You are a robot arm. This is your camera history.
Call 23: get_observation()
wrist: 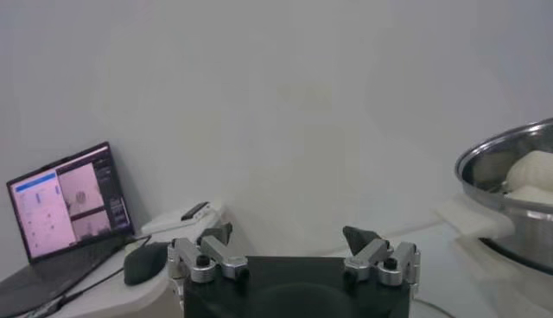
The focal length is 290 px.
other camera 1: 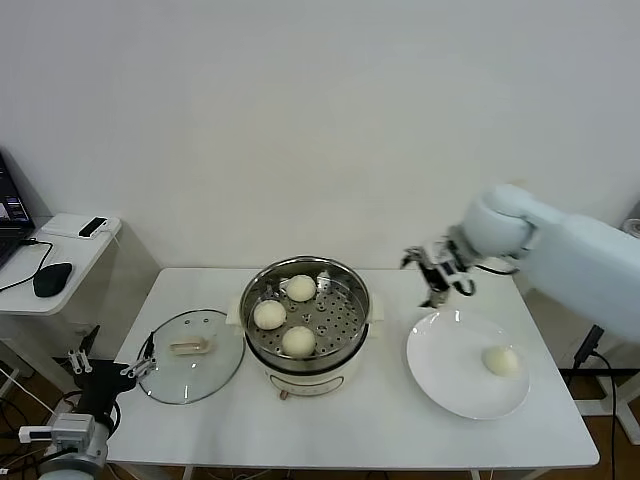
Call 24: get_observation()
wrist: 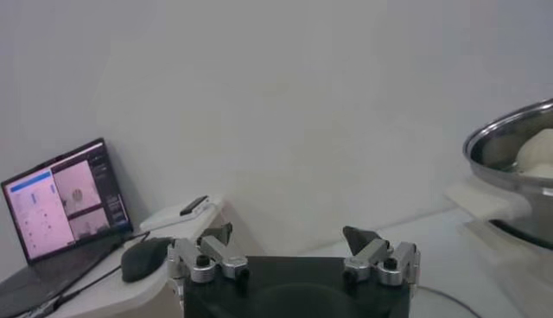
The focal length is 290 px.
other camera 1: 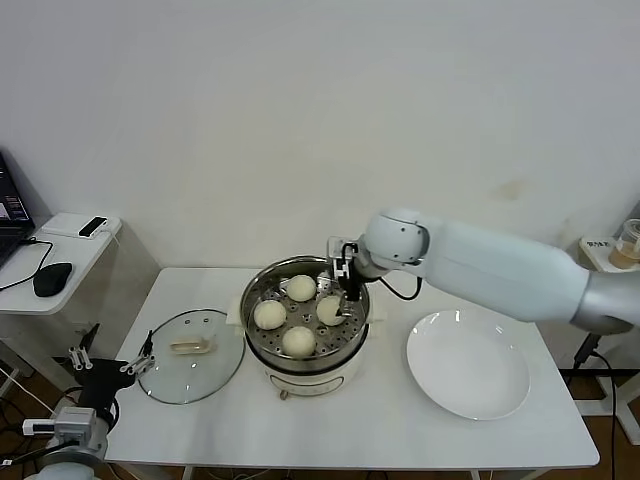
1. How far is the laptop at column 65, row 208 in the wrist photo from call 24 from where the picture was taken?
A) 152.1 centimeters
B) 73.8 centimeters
B) 73.8 centimeters
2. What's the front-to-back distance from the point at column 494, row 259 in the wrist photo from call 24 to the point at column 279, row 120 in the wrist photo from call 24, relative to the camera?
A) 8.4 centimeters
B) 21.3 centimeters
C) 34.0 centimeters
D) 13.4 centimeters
C) 34.0 centimeters
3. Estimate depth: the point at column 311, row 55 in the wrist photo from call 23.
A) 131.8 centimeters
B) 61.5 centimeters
B) 61.5 centimeters
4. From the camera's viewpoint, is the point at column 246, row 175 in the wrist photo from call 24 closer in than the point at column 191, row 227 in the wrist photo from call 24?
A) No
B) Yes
A) No
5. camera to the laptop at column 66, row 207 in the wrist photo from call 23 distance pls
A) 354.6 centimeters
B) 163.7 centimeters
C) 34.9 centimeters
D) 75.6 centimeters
D) 75.6 centimeters
